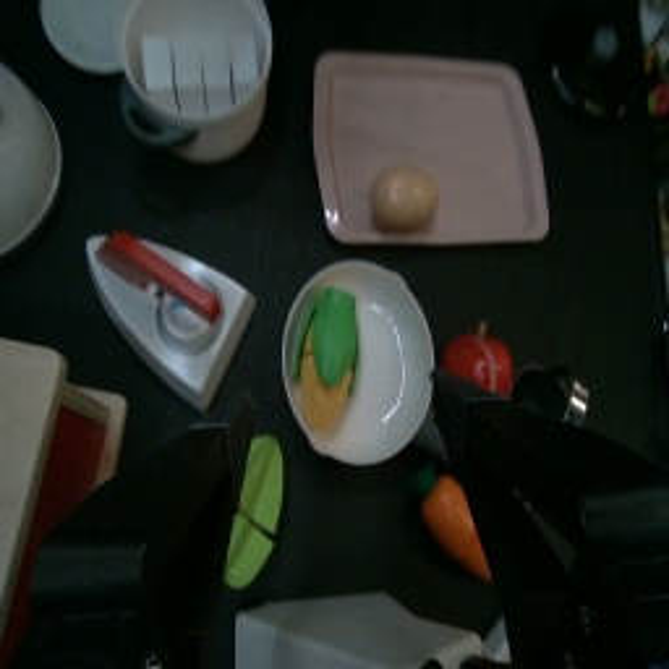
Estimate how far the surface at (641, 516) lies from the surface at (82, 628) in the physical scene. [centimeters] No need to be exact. around 10 cm
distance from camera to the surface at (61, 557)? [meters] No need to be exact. around 0.07 m
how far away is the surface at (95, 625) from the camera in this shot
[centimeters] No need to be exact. around 7 cm
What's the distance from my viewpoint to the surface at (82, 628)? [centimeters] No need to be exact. around 7 cm
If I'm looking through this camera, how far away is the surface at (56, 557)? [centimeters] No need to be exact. around 7 cm
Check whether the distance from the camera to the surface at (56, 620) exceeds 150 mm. no
